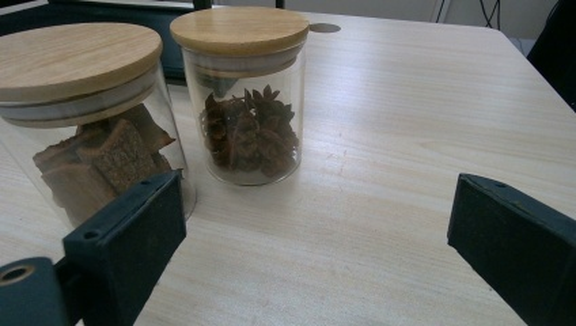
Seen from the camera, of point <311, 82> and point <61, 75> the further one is point <311, 82>.
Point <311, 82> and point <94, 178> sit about 0.219 metres from each other.
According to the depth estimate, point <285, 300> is 0.127 metres from the camera.
